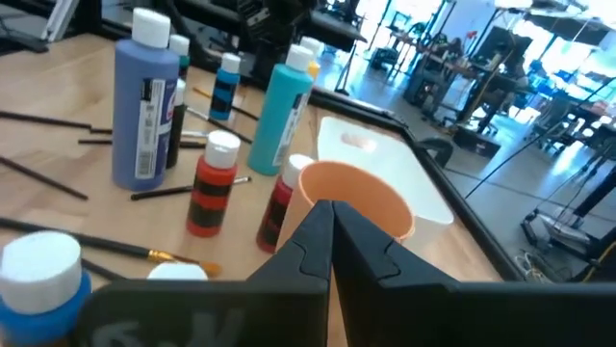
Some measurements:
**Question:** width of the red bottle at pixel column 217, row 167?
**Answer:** The red bottle at pixel column 217, row 167: about 3.0 cm.

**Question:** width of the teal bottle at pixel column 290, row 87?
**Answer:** The teal bottle at pixel column 290, row 87: about 4.6 cm.

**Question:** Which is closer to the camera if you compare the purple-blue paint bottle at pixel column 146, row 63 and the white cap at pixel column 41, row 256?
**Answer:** The white cap.

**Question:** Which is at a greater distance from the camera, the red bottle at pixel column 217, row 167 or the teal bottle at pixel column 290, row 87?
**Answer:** The teal bottle is further.

